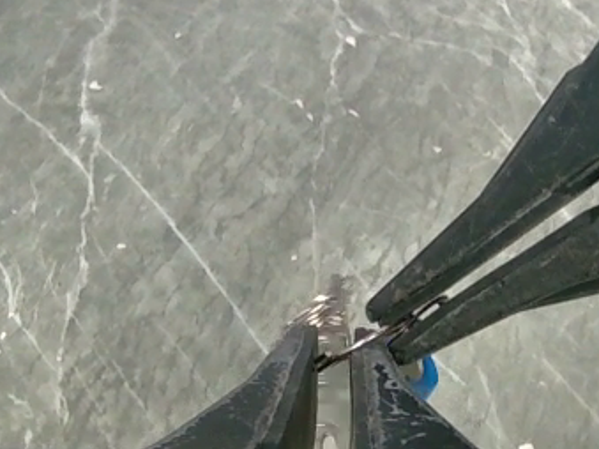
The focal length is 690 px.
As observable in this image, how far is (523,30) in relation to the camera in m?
0.557

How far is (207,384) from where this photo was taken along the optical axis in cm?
39.3

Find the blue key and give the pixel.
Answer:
[423, 377]

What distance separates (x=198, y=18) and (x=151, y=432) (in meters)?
0.329

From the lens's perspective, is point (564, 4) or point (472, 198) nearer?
point (472, 198)

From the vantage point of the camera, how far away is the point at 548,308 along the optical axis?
417mm

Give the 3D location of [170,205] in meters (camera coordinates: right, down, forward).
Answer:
(-0.083, -0.012, 0.462)

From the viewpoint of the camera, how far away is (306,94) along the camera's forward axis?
1.696 feet

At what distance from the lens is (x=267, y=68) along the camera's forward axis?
0.532m

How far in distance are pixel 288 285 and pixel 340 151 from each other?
112 millimetres

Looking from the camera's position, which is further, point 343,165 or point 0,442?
point 343,165

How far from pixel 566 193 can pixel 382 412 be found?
0.047 m

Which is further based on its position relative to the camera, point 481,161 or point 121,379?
point 481,161

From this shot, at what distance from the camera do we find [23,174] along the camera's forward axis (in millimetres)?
476

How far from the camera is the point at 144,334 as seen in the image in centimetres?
41.1

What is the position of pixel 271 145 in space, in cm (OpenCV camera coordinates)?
(-1.9, -5.4, 49.0)

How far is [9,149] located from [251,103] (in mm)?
167

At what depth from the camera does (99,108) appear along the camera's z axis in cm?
50.8
